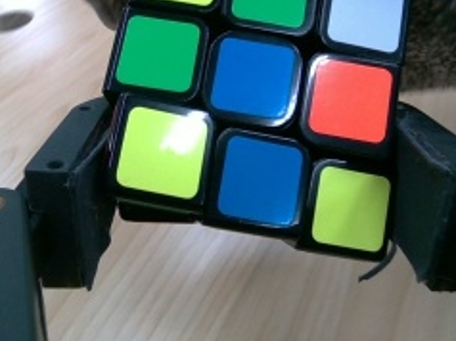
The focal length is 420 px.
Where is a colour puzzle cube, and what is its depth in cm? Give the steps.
Pixel: (257, 56)
Edges: (111, 68), (393, 120)
Size in pixels = √((393 − 111)² + (120 − 68)²) = 287 px
Actual size ≈ 5.8 cm
Depth = focal length × actual size ÷ size in pixels = 420 × 5.8 ÷ 287 = 8.5 cm
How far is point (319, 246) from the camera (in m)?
0.081
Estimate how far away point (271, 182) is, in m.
0.080
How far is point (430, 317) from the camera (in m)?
0.168
